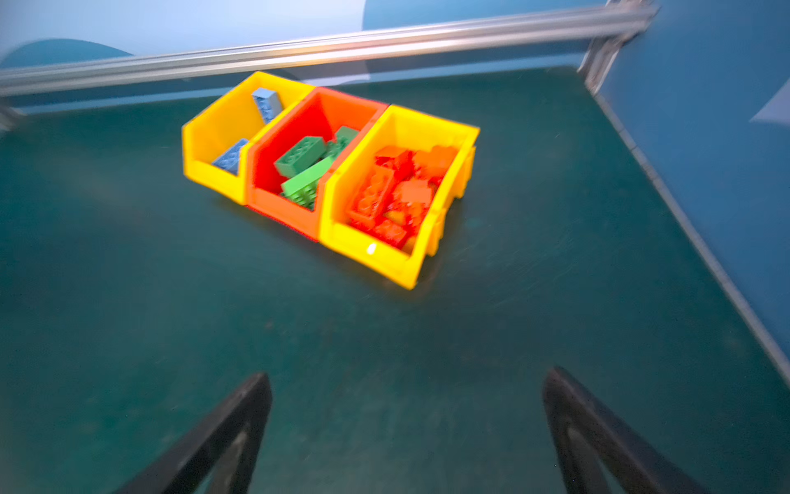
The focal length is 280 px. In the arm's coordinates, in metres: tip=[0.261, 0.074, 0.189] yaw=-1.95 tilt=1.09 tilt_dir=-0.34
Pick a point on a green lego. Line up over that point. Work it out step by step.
Green lego: pixel (294, 161)
Going straight down, the gripper lands at: (409, 423)
Error right in the image ~ -0.138 m
Error up in the image ~ 0.268 m
Image right, in the arm's axes = (cos(yaw), sin(yaw)) = (cos(-1.95), sin(-1.95)) = (-0.370, -0.929)
Image up, in the arm's axes = (-sin(yaw), cos(yaw)) = (0.929, -0.370)
Move = error right * image right + error up * image up = -0.138 * (-0.370, -0.929) + 0.268 * (0.929, -0.370) = (0.300, 0.029) m
Target = tip + move = (0.261, 0.074) + (0.300, 0.029) = (0.561, 0.103) m
Length of the move = sqrt(0.300**2 + 0.029**2) = 0.301 m
Lined up before moving (within 0.02 m)? 0.301 >= 0.02, so no
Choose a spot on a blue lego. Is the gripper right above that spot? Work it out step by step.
Blue lego: pixel (267, 100)
Going straight down, the gripper lands at: (409, 423)
Error right in the image ~ -0.198 m
Error up in the image ~ 0.385 m
Image right, in the arm's axes = (cos(yaw), sin(yaw)) = (cos(-1.95), sin(-1.95)) = (-0.370, -0.929)
Image up, in the arm's axes = (-sin(yaw), cos(yaw)) = (0.929, -0.370)
Move = error right * image right + error up * image up = -0.198 * (-0.370, -0.929) + 0.385 * (0.929, -0.370) = (0.431, 0.041) m
Target = tip + move = (0.261, 0.074) + (0.431, 0.041) = (0.692, 0.115) m
Length of the move = sqrt(0.431**2 + 0.041**2) = 0.433 m
Lined up (within 0.02 m)? 0.433 >= 0.02, so no
